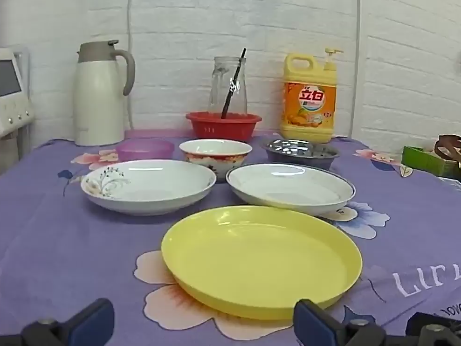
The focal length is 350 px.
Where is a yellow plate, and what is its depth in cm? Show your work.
Position in the image: (261, 260)
Edge pixels: (160, 250), (359, 276)
Apparent span = sqrt((359 - 160)^2 + (276 - 250)^2) = 201 px
True span: about 17.1 cm
Depth = focal length * true span / apparent span = 350 * 17.1 / 201 = 29.8 cm
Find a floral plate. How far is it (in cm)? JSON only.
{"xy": [149, 185], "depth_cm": 49.1}
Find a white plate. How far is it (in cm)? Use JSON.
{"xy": [291, 189], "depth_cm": 49.0}
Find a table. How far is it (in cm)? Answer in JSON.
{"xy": [25, 246], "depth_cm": 32.5}
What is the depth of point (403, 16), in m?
0.86
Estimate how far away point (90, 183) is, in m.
0.45
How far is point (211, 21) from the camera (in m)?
0.82
